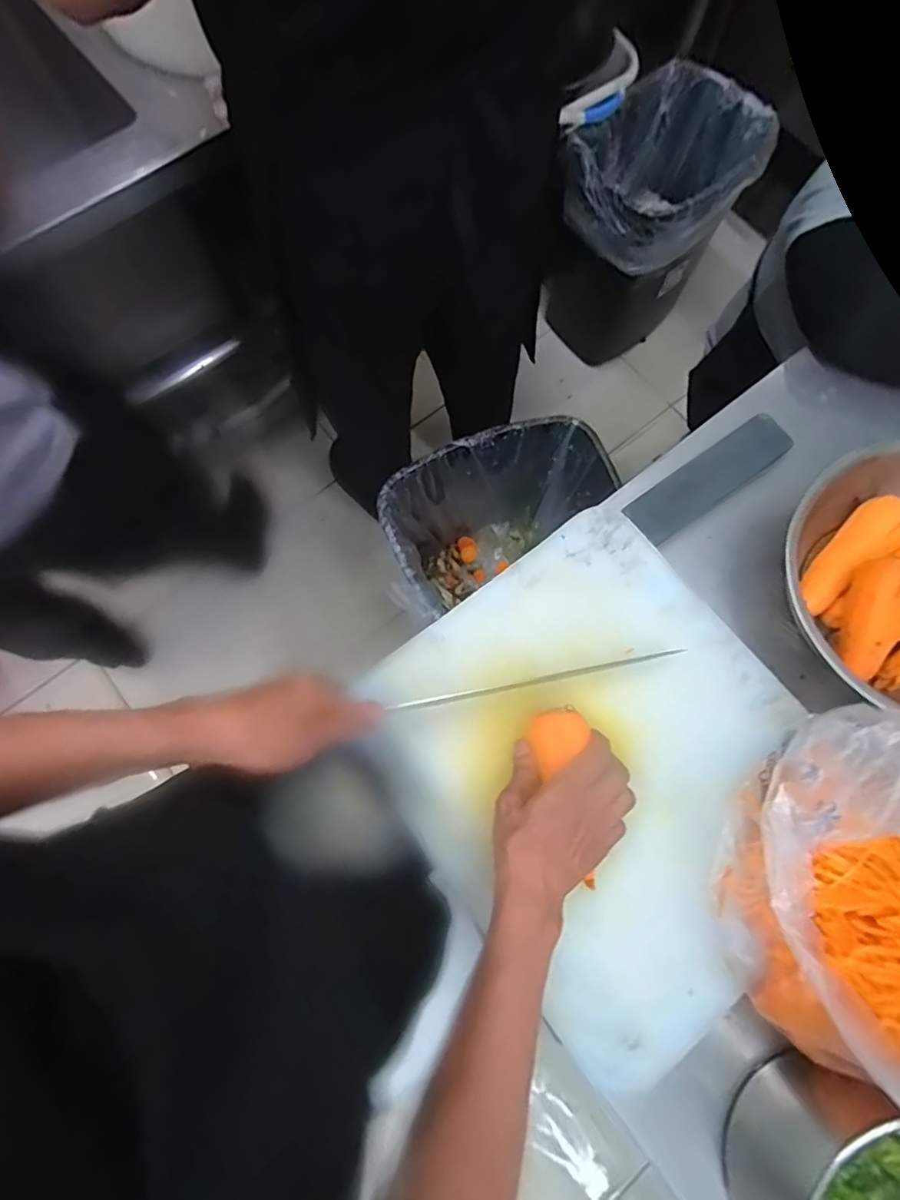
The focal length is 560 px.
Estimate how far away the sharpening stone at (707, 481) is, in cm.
58.3
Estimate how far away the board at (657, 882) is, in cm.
49.9
